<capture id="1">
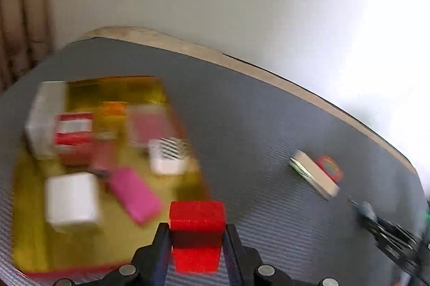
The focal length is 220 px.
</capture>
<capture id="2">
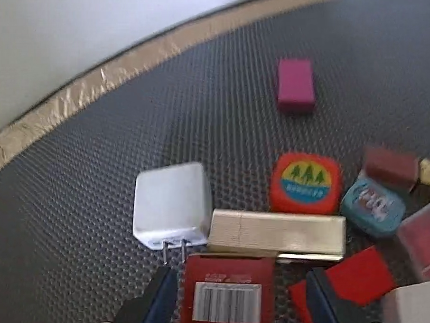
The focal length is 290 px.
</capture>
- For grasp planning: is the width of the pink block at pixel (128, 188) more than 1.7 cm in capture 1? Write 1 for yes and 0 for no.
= 1
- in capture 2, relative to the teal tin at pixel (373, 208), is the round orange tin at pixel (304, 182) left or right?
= left
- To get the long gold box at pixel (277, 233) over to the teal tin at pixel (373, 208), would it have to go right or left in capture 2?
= right
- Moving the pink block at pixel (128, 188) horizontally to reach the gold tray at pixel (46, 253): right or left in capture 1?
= left
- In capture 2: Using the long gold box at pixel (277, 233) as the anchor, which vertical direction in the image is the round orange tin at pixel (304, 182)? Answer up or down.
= up
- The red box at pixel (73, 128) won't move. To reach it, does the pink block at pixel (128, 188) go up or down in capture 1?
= up
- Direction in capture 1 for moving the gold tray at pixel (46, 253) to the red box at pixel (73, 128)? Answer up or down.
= up
